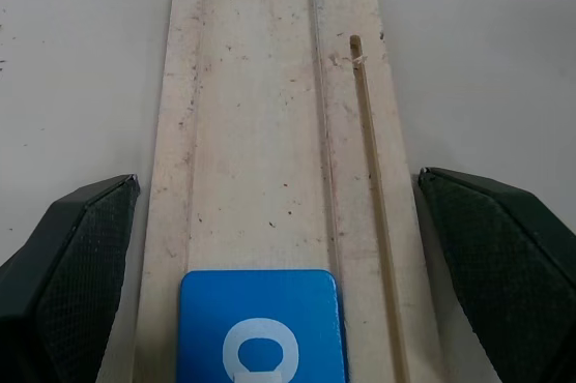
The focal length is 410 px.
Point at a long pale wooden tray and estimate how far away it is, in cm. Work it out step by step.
Pixel: (282, 171)
Edge pixels: (152, 185), (410, 185)
Size in the image = 410 - 152 = 258 px
Physical size ≈ 6.2 cm
Depth = focal length * physical size / size in the image = 410 * 6.2 / 258 = 9.9 cm
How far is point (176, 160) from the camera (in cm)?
10.2
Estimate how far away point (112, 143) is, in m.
0.11
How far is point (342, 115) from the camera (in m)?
0.11
